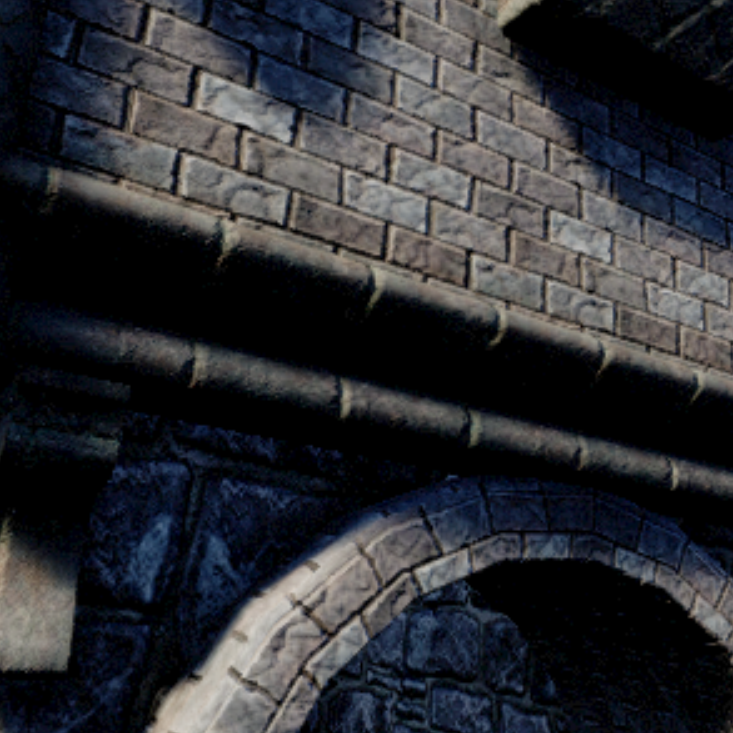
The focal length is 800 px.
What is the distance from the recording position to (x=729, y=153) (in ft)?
13.2

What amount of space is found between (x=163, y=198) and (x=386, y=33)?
1.17 metres

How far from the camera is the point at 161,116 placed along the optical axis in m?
2.39

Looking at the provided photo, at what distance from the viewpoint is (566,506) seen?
3294 millimetres

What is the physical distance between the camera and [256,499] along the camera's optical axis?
2.85 m

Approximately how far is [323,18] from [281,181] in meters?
0.68

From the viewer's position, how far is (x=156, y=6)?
2.45m

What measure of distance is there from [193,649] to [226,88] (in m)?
1.84

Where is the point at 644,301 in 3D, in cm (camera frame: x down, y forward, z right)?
(-27, 345, 114)

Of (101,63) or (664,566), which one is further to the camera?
(664,566)

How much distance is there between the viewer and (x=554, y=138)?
3.35 metres

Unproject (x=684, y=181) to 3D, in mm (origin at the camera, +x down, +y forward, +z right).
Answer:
(-848, 3774, 1428)

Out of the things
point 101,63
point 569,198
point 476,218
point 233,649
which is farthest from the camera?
point 569,198

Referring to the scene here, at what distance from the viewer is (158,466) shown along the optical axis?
2.68 m

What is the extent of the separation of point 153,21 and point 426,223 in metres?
1.14

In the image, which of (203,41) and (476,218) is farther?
(476,218)

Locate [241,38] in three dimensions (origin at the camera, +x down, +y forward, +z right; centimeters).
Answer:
(-109, 260, -42)

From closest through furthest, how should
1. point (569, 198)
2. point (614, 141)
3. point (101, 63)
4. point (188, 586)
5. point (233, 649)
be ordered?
point (101, 63) < point (233, 649) < point (188, 586) < point (569, 198) < point (614, 141)

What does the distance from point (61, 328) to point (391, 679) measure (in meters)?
5.18

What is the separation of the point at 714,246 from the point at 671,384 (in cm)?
83

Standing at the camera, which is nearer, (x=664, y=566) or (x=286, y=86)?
(x=286, y=86)

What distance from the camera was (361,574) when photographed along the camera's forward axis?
2.72 meters

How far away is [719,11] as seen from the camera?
3.50 m
